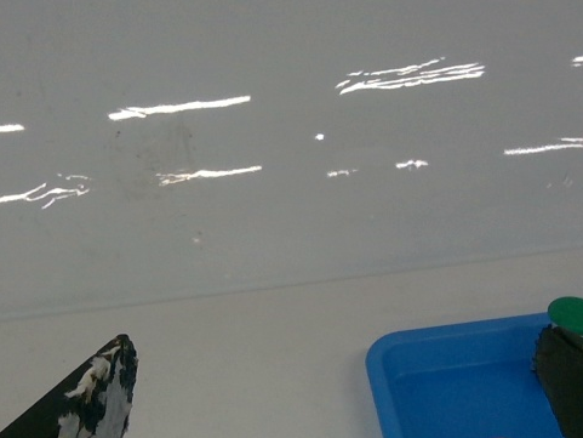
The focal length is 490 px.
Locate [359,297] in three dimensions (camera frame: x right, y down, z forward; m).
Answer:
(0.073, 0.085, 0.518)

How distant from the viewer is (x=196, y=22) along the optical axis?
0.510 metres

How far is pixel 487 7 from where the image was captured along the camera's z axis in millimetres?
514

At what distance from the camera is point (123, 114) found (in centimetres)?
52.9

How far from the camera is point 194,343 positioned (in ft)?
1.590

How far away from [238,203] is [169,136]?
0.103 meters

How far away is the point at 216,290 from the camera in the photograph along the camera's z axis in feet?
1.834

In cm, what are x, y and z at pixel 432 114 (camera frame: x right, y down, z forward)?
(15.3, -11.4, 53.4)

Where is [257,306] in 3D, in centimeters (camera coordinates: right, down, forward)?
(-3.6, 9.5, 52.5)

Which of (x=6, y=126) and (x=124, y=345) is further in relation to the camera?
(x=6, y=126)

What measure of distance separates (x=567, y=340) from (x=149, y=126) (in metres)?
0.501

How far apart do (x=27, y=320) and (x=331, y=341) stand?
345mm

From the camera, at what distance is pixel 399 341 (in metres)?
0.410

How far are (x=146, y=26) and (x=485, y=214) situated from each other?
42.0 centimetres

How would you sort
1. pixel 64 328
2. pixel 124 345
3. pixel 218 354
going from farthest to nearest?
pixel 64 328 → pixel 218 354 → pixel 124 345

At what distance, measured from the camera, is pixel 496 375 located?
0.402 m

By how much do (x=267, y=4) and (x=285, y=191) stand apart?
0.635 feet

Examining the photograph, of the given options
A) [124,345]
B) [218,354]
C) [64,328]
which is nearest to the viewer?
[124,345]

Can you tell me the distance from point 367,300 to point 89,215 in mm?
320

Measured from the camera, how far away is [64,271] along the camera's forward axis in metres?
0.551

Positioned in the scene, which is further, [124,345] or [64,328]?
[64,328]

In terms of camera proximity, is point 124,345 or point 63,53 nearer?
point 124,345

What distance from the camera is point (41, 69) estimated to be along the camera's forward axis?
51.9cm
